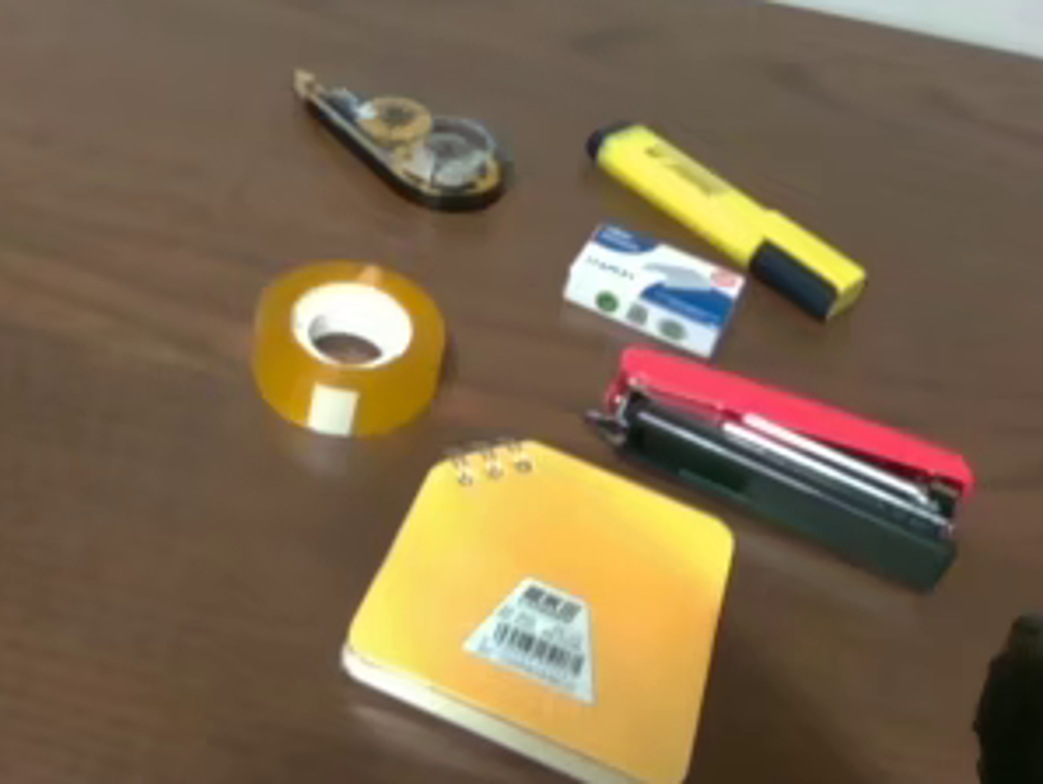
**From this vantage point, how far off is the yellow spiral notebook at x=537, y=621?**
The depth is 26.6 centimetres.

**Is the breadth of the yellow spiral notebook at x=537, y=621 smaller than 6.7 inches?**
yep

